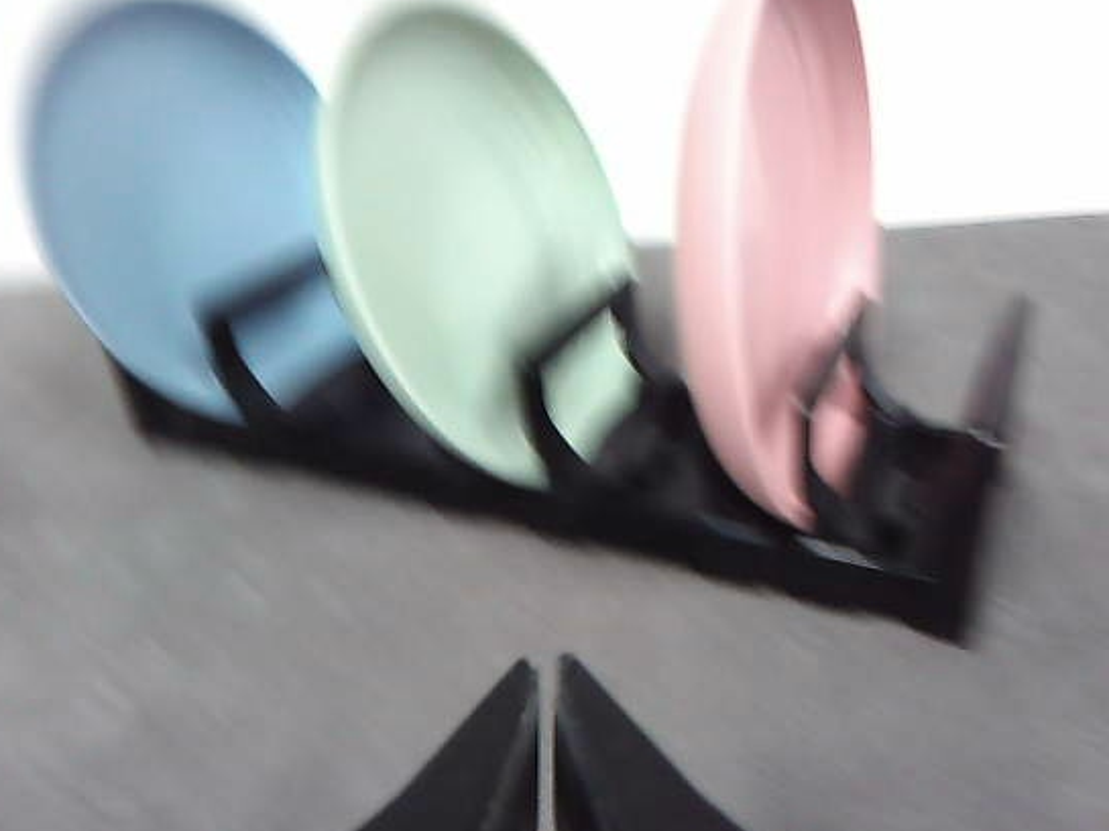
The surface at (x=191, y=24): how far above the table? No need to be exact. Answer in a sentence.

The surface at (x=191, y=24) is 7in above the table.

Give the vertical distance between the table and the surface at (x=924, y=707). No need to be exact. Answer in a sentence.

Relative to the table, the height of the surface at (x=924, y=707) is 0in.

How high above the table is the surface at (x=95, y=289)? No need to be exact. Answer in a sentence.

Relative to the table, the height of the surface at (x=95, y=289) is 4in.

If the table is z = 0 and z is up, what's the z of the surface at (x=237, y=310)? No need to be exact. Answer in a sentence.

The surface at (x=237, y=310) is 3in above the table.

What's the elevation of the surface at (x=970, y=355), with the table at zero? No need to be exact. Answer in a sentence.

The surface at (x=970, y=355) is 0in above the table.

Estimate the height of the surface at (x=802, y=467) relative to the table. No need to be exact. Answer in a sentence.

The surface at (x=802, y=467) is 2in above the table.

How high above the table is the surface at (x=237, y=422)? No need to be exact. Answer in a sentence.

Relative to the table, the height of the surface at (x=237, y=422) is 1in.

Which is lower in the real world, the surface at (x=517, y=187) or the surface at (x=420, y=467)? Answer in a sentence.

The one that's lower is the surface at (x=420, y=467).

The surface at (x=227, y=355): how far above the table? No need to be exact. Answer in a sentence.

Relative to the table, the height of the surface at (x=227, y=355) is 2in.

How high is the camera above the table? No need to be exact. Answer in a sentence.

The lens's height over the table is 9in.

